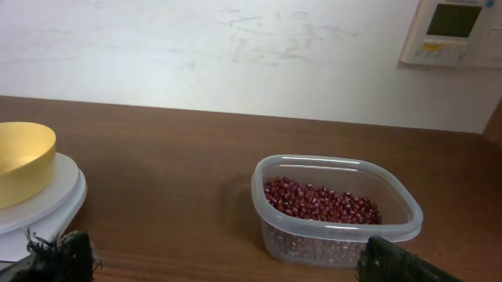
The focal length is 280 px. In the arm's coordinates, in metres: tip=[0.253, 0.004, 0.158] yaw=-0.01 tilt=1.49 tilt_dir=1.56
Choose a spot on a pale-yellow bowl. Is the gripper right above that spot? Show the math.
Pale-yellow bowl: at (3, 152)
Where the gripper would land: below the image
Offset right in the image ~ -0.263 m
Offset up in the image ~ 0.215 m
Image right, in the arm's axes = (cos(yaw), sin(yaw)) = (cos(-0.01), sin(-0.01)) = (1.000, -0.010)
Image up, in the arm's axes = (-sin(yaw), cos(yaw)) = (0.010, 1.000)
Move = offset right * image right + offset up * image up = -0.263 * (1.000, -0.010) + 0.215 * (0.010, 1.000) = (-0.261, 0.218) m
Goal = tip + move = (0.253, 0.004) + (-0.261, 0.218) = (-0.008, 0.222) m
Distance to move = sqrt((-0.261)**2 + 0.218**2) = 0.340 m
Lined up (within 0.02 m)? 0.340 >= 0.02, so no
